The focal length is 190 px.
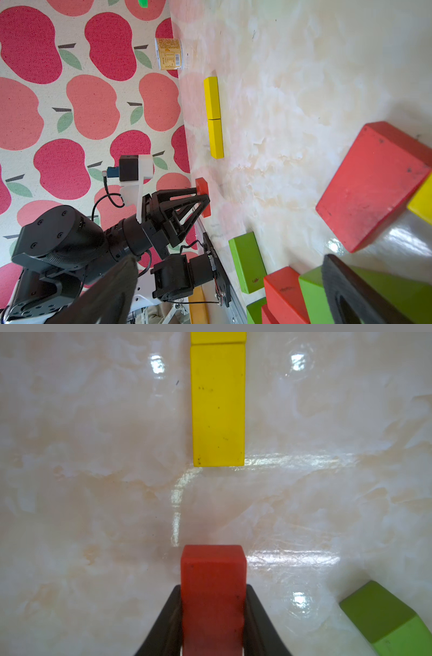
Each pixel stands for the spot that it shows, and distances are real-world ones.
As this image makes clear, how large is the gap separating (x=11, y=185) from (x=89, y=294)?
0.807m

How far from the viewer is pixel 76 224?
24.2cm

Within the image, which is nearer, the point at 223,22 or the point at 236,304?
the point at 223,22

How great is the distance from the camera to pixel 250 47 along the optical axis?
0.627ft

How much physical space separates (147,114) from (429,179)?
75.4cm

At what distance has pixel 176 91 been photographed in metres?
0.721

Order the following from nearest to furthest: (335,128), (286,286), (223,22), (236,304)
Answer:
1. (335,128)
2. (286,286)
3. (223,22)
4. (236,304)

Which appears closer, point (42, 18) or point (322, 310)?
point (322, 310)

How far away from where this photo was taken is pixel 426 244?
0.271ft

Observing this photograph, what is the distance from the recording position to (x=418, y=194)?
71 mm

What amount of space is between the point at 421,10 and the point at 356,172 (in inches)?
2.62

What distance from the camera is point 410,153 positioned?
0.071 m

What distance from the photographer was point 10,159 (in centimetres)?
62.1

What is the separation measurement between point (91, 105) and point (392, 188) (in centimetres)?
78.3

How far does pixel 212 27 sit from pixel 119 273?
0.297 m

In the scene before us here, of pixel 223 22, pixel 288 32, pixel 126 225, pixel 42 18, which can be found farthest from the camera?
pixel 42 18

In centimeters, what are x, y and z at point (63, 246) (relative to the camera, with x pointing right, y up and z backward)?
(-17.4, -9.0, -23.5)

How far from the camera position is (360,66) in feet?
0.315

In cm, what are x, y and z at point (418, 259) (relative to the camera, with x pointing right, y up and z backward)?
(9.5, -4.3, -8.6)

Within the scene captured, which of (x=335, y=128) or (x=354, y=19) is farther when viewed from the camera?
(x=335, y=128)

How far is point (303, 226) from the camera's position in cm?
15.9

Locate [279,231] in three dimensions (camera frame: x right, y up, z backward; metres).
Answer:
(0.066, -0.065, -0.195)

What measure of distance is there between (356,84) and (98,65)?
0.759 meters
